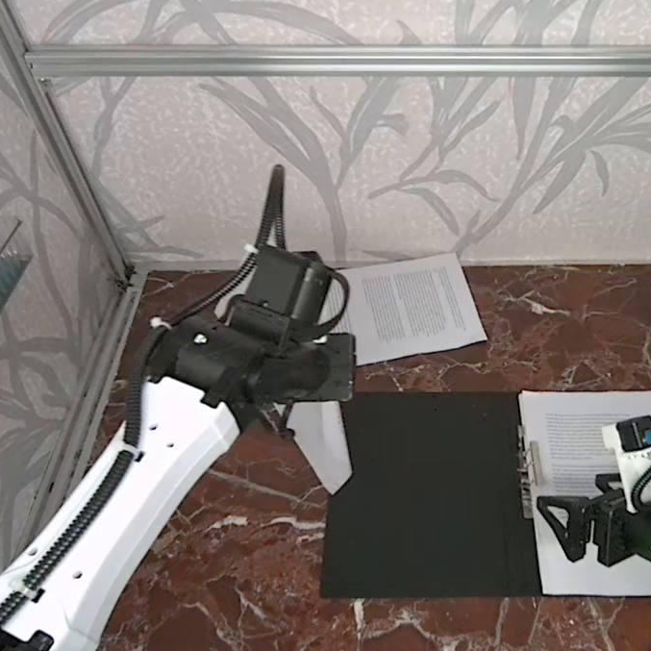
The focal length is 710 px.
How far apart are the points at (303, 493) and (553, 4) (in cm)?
73.3
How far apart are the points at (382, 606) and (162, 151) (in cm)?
74.2
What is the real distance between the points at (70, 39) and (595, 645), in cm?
103.1
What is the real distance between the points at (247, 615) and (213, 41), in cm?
74.8
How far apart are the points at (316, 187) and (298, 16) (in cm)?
28.4
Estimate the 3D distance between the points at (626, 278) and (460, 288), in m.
0.292
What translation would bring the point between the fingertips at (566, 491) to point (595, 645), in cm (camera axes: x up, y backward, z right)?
-18.9, -2.7, 4.0
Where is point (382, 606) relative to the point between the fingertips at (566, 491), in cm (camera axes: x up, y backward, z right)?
-15.5, -5.9, -21.6
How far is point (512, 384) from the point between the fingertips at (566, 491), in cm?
29.9
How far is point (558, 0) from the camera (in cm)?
92.6
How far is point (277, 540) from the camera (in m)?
0.926
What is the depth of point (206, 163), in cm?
111.4
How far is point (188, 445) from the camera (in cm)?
47.9
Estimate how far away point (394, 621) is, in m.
0.858
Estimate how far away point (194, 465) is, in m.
0.492
